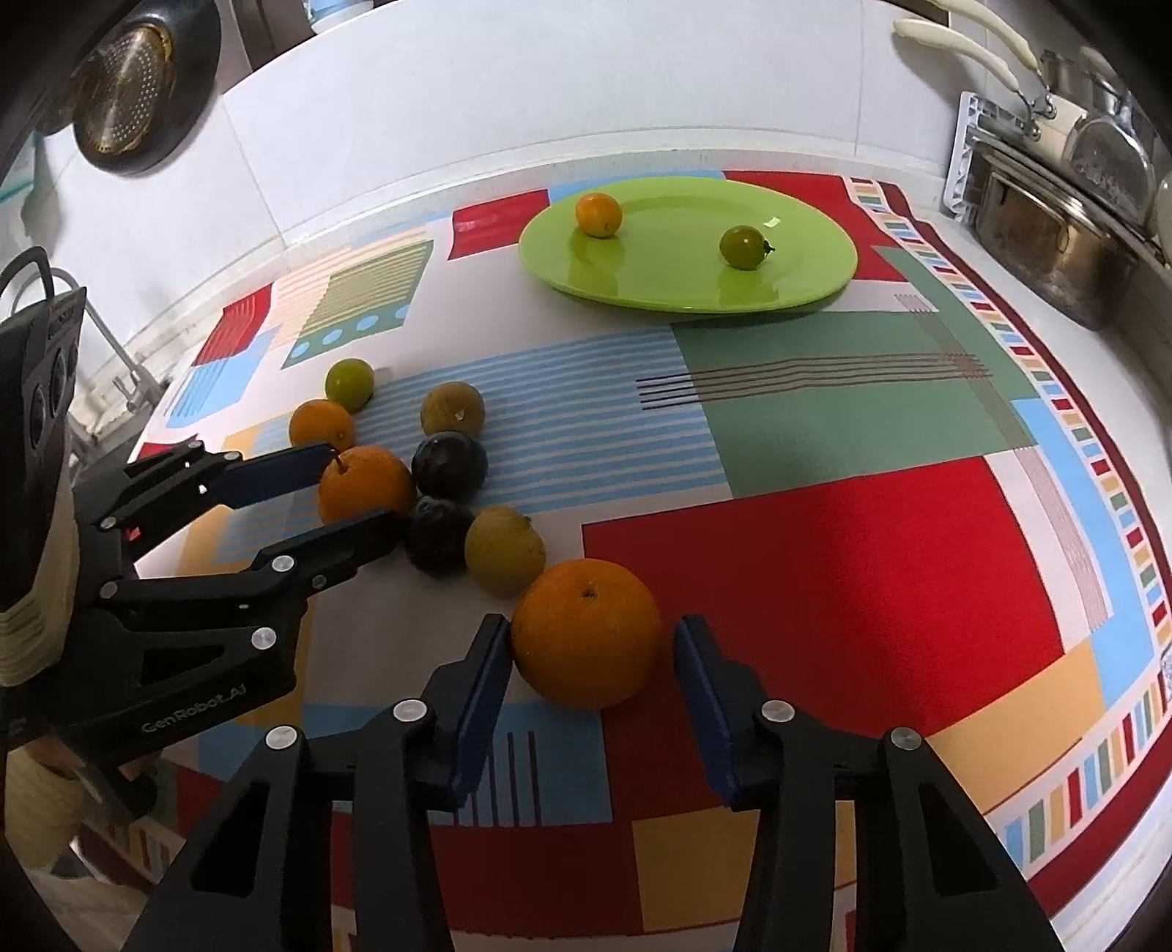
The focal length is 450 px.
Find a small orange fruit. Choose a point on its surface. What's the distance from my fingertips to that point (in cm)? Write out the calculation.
Where the fingertips would meet: pixel (596, 627), depth ≈ 12.9 cm
Small orange fruit: pixel (587, 626), depth ≈ 10.2 cm
Ahead = object depth − fingertip depth = 10.2 − 12.9 = -2.7 cm
Right of the fingertips ≈ -0.2 cm
Down from the fingertips ≈ -0.8 cm
Straight-line distance = √(ahead² + right² + down²) = √((-2.7)² + (-0.2)² + (-0.8)²) = 2.8 cm
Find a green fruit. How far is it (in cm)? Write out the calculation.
Location: (502, 543)
Edge pixels: (474, 579), (530, 523)
Size in the image = √((530 − 474)² + (579 − 523)²) = 79 px
Physical size ≈ 2.5 cm
Depth = focal length × physical size / size in the image = 450 × 2.5 / 79 = 14.2 cm
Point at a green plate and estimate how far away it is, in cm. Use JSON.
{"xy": [661, 262], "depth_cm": 23.9}
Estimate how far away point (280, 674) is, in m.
0.082
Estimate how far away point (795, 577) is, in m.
0.134
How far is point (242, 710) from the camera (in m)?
0.075
